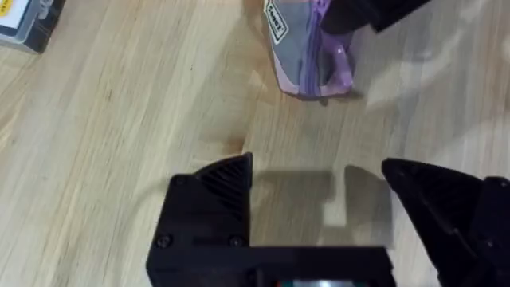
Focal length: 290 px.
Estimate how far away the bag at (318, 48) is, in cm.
27.5
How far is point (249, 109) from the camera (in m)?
0.30
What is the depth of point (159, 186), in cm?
28.2
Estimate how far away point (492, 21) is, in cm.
31.6
